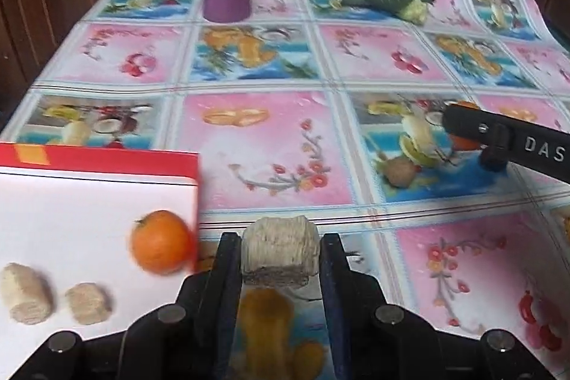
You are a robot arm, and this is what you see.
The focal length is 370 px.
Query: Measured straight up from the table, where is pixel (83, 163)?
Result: It's 2.3 cm up.
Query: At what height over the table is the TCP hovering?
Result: I'd estimate 8.0 cm.
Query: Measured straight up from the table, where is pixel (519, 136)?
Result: It's 11.0 cm up.
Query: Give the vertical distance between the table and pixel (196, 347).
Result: It's 11.3 cm up.
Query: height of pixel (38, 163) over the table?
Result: Its height is 2.3 cm.
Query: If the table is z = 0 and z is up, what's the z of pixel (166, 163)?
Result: Its height is 2.4 cm.
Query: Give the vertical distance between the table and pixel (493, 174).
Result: It's 0.0 cm up.
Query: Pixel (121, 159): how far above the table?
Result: Its height is 2.6 cm.
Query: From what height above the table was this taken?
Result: The camera is at 19.5 cm.
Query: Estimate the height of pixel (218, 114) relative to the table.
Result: Its height is 0.0 cm.
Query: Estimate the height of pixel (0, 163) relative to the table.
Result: Its height is 2.3 cm.
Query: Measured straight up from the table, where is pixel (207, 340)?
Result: Its height is 11.4 cm.
